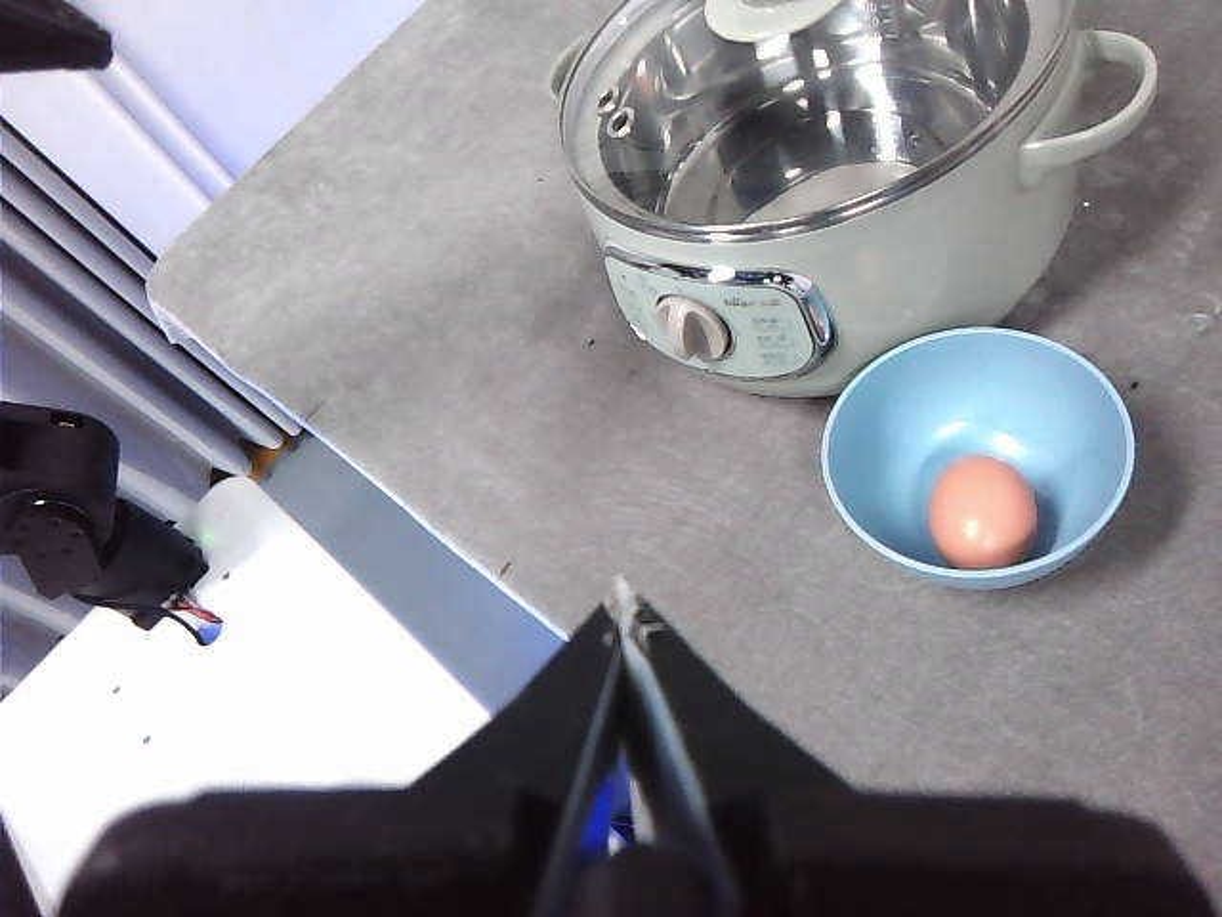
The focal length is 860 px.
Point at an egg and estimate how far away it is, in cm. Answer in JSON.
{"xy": [984, 509], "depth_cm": 36.1}
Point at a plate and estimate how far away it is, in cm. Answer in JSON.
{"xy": [898, 430], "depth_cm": 40.7}
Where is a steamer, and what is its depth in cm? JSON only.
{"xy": [879, 251], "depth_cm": 35.6}
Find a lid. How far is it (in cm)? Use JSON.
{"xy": [812, 98], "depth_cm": 48.7}
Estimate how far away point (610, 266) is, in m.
0.430
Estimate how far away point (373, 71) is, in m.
0.836
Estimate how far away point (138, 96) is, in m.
1.298
